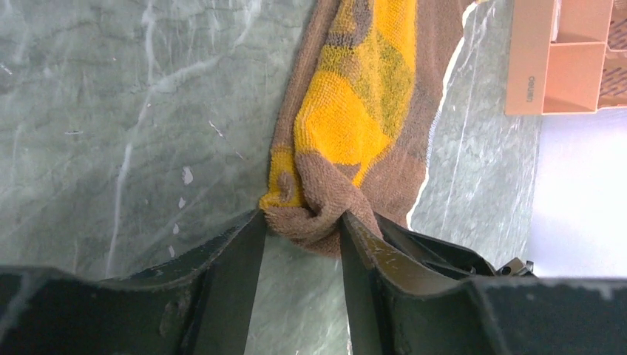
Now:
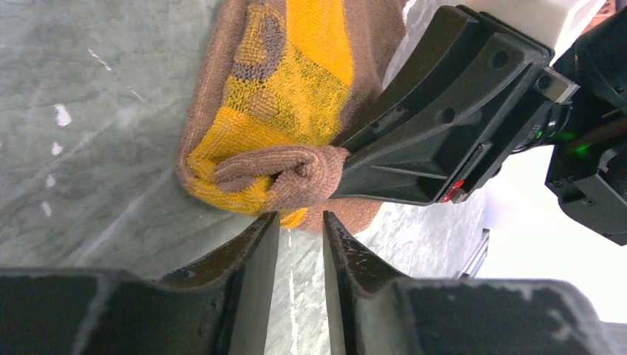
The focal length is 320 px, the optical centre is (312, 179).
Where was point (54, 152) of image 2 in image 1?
[180, 205]
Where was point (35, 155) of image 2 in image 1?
[167, 208]
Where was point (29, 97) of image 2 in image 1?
[167, 163]
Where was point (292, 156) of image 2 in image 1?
moved
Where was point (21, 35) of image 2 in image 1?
[168, 116]
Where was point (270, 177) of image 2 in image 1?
moved
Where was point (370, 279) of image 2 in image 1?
on the gripper
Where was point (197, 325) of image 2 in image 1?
on the gripper
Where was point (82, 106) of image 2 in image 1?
[201, 167]
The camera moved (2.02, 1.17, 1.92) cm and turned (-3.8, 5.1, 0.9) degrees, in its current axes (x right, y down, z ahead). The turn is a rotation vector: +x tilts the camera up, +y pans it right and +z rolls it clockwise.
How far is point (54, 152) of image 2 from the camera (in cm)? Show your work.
In image 1: (180, 205)
Lens distortion: small
With the camera's turn undone = (180, 205) rotated by (3.8, -5.1, -0.9) degrees = (146, 187)
Parallax in x = 146 - 54 = 92 px
Pixels from centre = 146 - 312 = -166 px
Depth = (focal length × move right - pixels from centre × move ahead) / parallax = (320 × 2.02 - (-166) × 1.92) / 92 = (646.4 - (-318.72)) / 92 = 965.12 / 92 = 10.5 cm
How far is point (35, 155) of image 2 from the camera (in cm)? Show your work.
In image 1: (167, 208)
Lens distortion: small
With the camera's turn undone = (167, 208) rotated by (3.8, -5.1, -0.9) degrees = (132, 190)
Parallax in x = 132 - 35 = 97 px
Pixels from centre = 132 - 312 = -180 px
Depth = (focal length × move right - pixels from centre × move ahead) / parallax = (320 × 2.02 - (-180) × 1.92) / 97 = (646.4 - (-345.6)) / 97 = 992 / 97 = 10.2 cm
